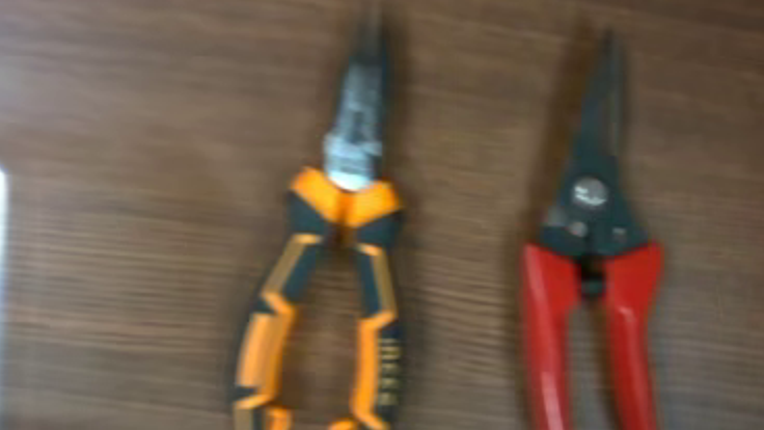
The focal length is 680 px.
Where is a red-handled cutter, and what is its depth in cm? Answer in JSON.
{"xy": [592, 258], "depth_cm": 24.9}
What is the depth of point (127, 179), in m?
0.252
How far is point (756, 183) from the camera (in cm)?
25.8
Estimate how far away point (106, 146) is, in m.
0.251
